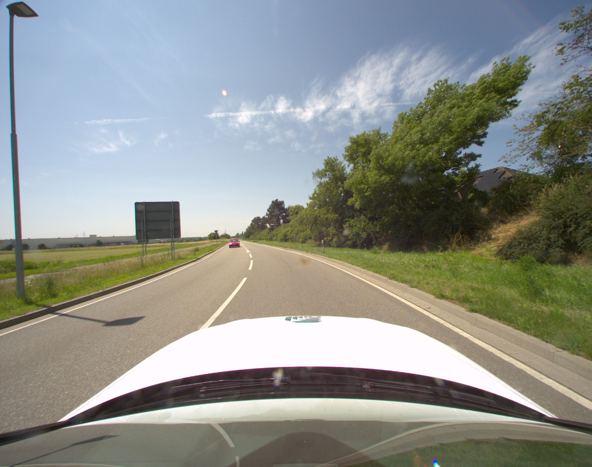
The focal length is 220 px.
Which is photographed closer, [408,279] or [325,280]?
[408,279]

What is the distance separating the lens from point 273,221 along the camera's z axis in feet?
220

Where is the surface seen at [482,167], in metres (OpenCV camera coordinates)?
(10.94, -3.82, 13.28)

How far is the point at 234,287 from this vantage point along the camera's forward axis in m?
6.76

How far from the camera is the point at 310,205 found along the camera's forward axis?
85.1 feet

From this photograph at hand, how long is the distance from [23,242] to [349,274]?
9.78m

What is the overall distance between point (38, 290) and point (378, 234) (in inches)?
793

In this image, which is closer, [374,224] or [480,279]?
[480,279]

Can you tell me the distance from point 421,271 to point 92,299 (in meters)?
10.1

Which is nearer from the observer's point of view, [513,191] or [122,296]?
[122,296]

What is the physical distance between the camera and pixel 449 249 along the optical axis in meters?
11.6

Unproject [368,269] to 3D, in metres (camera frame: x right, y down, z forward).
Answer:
(2.58, 1.37, 8.28)

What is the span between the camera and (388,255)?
12.5 m

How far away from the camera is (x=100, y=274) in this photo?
1023cm

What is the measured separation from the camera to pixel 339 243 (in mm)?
22153

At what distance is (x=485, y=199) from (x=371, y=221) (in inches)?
338

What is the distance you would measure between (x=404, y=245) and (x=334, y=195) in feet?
37.8

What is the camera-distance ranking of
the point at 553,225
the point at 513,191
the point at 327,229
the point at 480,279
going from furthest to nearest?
the point at 327,229
the point at 513,191
the point at 553,225
the point at 480,279

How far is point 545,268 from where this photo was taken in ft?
20.8

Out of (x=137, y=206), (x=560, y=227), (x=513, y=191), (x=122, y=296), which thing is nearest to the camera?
(x=122, y=296)

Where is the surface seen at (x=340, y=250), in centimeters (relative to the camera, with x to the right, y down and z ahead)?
(332, 149, 1814)

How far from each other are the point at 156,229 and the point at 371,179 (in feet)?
55.5

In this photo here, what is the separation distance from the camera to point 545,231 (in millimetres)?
8410
